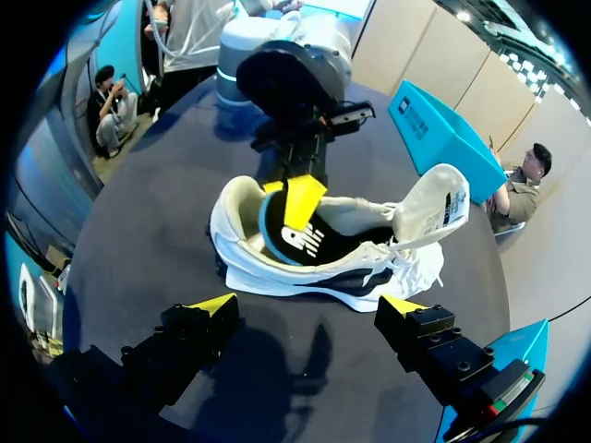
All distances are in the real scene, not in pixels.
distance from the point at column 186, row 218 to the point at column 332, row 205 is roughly 19.1 centimetres
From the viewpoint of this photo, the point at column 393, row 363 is 18.9 centimetres away.
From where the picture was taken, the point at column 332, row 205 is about 16.5 centimetres away.
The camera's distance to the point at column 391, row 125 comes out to 49.7 centimetres.
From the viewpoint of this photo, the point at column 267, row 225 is 13.1 centimetres away.
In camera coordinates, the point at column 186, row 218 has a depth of 22.2 centimetres.
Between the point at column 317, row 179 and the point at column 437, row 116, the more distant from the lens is the point at column 437, row 116.
